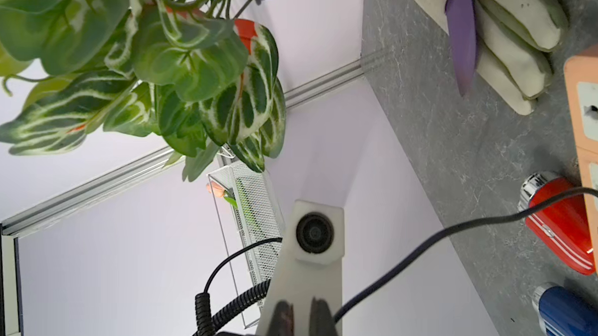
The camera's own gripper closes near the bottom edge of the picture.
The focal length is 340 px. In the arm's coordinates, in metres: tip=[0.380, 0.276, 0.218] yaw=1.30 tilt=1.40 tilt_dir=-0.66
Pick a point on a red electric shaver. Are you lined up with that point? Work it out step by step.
Red electric shaver: at (559, 223)
Spot straight below the gripper: right of the picture
Error right in the picture ≈ 0.100 m (as if seen from straight overhead; perspective puts the point's pixel left of the landing spot)
Error up in the picture ≈ -0.162 m
Picture right, in the arm's axes = (cos(yaw), sin(yaw)) = (cos(1.30), sin(1.30)) = (0.267, 0.964)
Picture up, in the arm's axes = (-sin(yaw), cos(yaw)) = (-0.964, 0.267)
Move = error right × picture right + error up × picture up = 0.100 × (0.267, 0.964) + (-0.162) × (-0.964, 0.267) = (0.183, 0.053) m
Goal = tip + move = (0.380, 0.276) + (0.183, 0.053) = (0.563, 0.329) m
Length of the move = √(0.183² + 0.053²) = 0.191 m
Lined up (within 0.02 m)? 0.191 ≥ 0.02, so no
